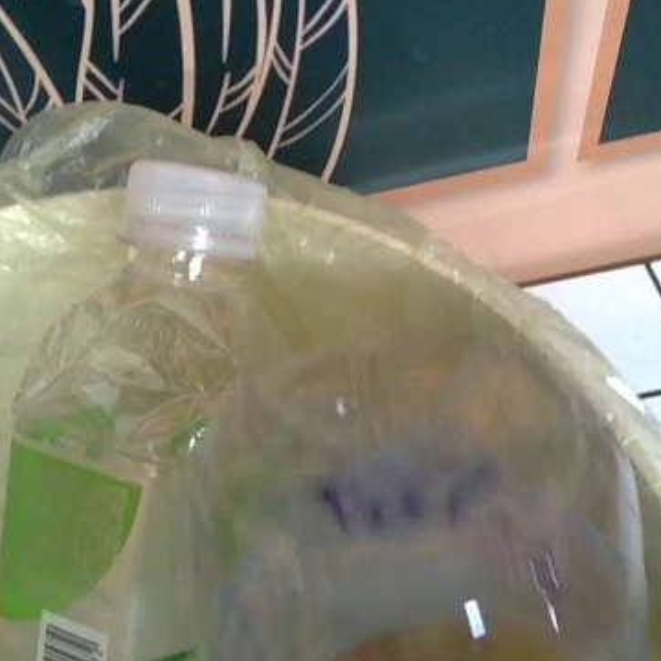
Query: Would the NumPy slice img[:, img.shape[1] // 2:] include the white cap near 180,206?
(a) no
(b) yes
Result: a
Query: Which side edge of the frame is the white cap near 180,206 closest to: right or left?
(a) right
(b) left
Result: b
